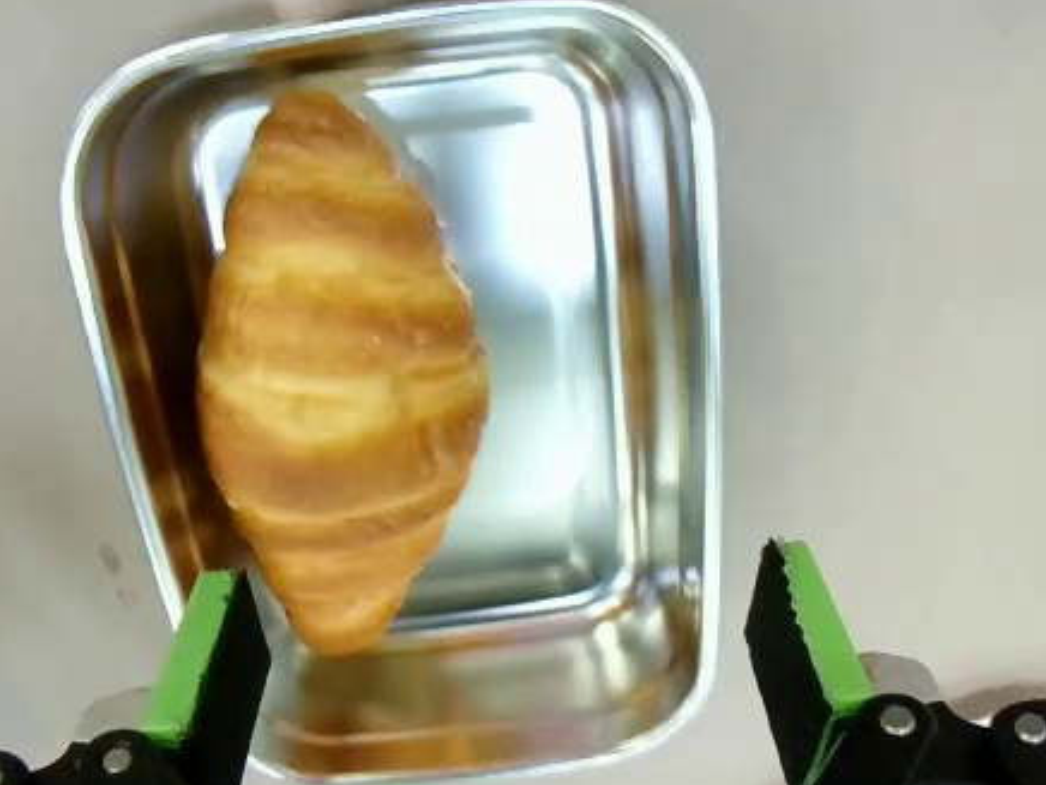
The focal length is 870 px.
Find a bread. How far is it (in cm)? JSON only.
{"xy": [339, 349], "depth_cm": 18.2}
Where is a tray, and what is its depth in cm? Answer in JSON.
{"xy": [552, 637], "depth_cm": 24.6}
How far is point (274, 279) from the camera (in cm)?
18.2
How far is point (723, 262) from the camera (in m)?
0.222
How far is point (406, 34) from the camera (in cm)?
16.1
